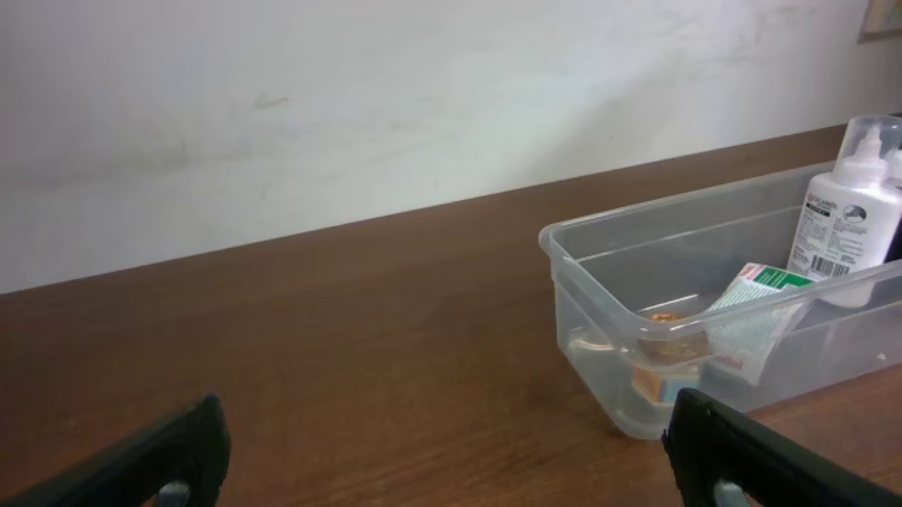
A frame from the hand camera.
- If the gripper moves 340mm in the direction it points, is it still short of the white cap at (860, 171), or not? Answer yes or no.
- No.
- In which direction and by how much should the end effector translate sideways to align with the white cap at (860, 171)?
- 0.292m right.
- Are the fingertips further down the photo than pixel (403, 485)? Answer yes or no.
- No.
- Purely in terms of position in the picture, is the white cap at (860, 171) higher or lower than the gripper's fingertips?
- Higher.
